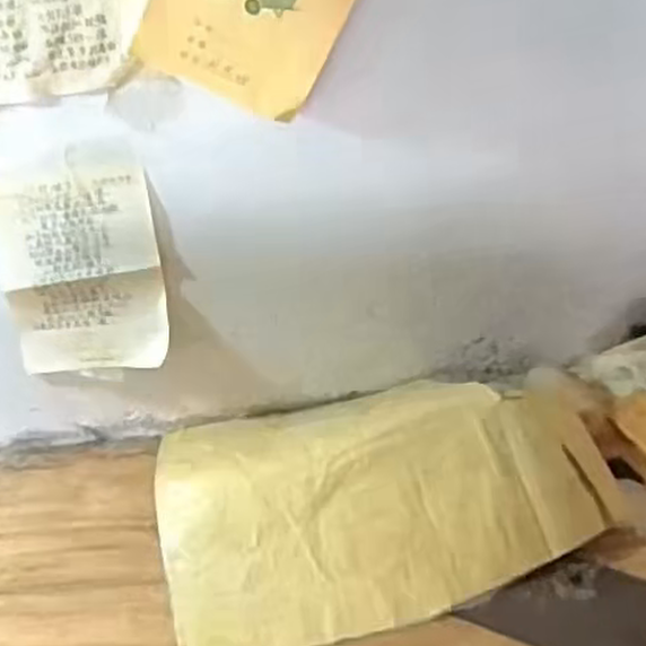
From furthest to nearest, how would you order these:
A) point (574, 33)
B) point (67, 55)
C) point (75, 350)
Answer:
point (75, 350)
point (574, 33)
point (67, 55)

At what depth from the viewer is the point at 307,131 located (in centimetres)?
68.8

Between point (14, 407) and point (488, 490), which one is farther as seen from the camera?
point (14, 407)

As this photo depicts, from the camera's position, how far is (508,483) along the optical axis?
714 mm

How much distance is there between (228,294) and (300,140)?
16.2cm

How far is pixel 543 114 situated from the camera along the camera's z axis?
728 millimetres

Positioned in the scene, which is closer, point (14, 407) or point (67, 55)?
point (67, 55)

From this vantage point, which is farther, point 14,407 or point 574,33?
point 14,407

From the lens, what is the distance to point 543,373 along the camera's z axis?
2.730ft

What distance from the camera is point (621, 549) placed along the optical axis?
28.27 inches

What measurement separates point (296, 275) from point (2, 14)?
326mm

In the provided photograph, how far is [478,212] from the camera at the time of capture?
763 mm

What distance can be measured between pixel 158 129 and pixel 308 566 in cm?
37.0

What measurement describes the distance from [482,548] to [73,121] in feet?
1.53

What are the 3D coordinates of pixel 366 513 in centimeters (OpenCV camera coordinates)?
(3.5, 15.5, 71.2)

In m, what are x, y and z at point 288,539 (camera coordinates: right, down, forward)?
(-0.029, 0.177, 0.712)

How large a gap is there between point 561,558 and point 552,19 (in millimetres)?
427

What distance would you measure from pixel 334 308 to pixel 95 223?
9.22 inches

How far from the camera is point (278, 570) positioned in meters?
0.70

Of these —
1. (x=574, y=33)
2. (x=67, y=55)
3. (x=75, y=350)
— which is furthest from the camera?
(x=75, y=350)

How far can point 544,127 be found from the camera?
734 millimetres

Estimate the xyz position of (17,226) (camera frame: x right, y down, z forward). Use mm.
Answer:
(-256, -81, 700)

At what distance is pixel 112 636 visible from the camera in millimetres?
665
